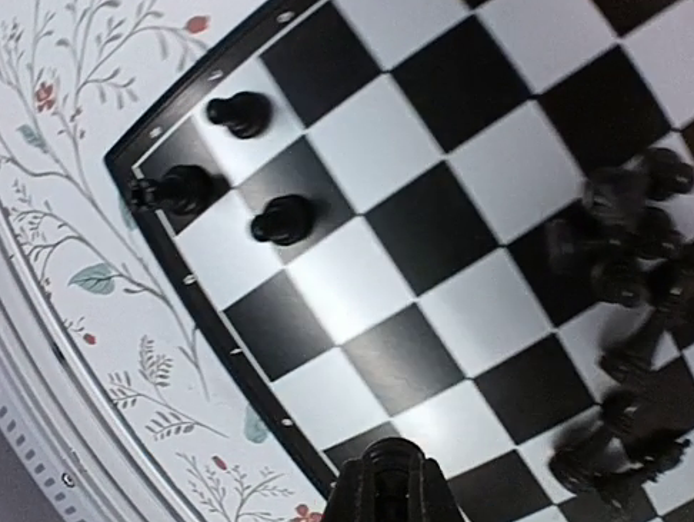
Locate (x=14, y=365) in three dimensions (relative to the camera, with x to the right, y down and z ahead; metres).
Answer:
(-0.200, 0.065, 0.244)

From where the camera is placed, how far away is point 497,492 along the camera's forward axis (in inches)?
6.19

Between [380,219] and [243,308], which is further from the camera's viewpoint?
[243,308]

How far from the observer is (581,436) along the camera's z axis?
0.144m

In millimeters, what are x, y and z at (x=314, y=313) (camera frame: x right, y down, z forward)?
(-11, 17, 161)

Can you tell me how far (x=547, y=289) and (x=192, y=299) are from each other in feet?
0.404

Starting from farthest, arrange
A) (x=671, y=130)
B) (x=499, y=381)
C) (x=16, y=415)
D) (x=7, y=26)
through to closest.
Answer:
1. (x=16, y=415)
2. (x=7, y=26)
3. (x=499, y=381)
4. (x=671, y=130)

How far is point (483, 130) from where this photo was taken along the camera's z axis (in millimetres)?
134

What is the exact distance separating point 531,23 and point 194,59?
0.125 meters

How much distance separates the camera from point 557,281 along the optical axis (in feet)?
0.451

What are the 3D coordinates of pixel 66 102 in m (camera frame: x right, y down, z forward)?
(-0.134, -0.072, 0.196)

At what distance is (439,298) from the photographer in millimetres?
148

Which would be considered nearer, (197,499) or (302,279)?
(302,279)

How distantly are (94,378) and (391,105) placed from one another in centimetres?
19.8

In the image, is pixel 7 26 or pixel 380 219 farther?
pixel 7 26

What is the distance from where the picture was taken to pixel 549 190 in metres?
0.132

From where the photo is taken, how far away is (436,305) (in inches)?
5.87

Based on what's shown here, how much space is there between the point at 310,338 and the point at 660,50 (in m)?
0.145

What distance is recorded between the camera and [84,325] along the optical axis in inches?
8.61

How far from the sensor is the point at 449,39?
13.1 cm

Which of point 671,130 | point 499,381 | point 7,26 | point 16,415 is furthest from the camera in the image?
point 16,415

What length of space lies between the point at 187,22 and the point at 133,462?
0.707ft

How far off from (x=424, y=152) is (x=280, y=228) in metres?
0.048
